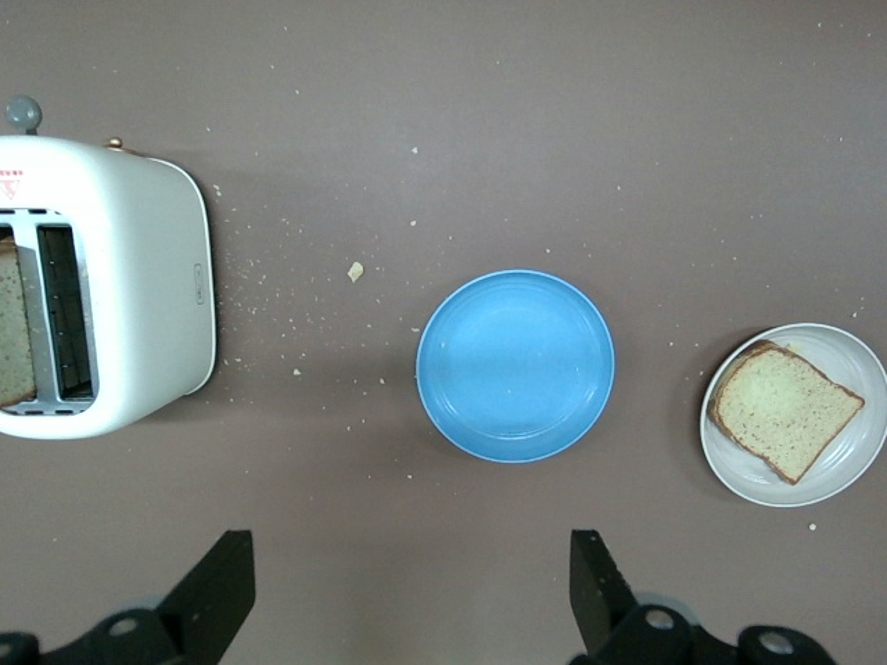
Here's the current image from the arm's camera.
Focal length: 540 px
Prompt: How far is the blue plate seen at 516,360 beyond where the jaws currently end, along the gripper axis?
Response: Roughly 15.4 inches.

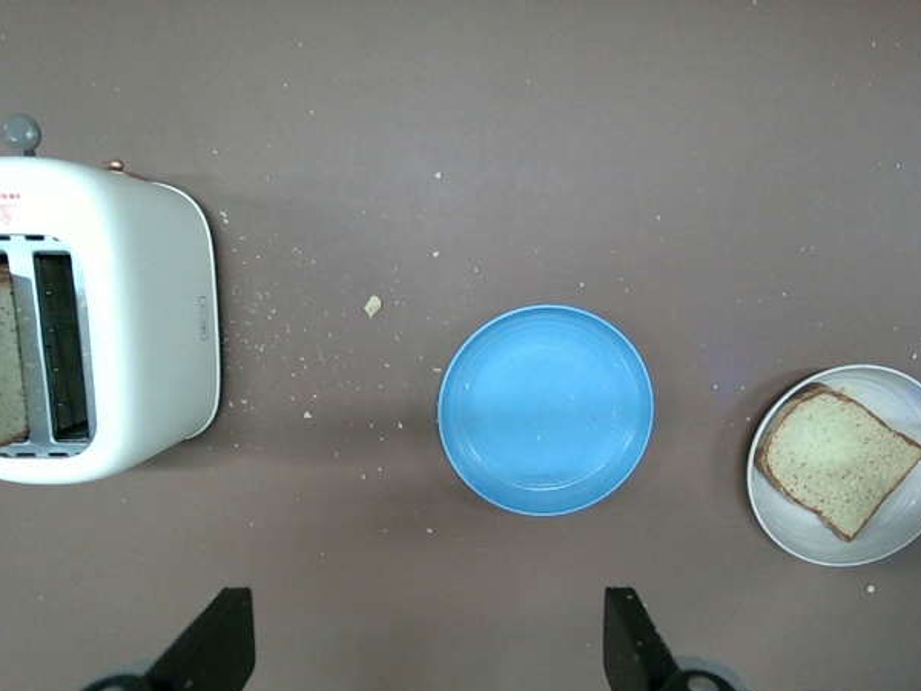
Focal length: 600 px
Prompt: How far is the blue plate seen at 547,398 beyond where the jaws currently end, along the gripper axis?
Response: Roughly 15.7 inches.

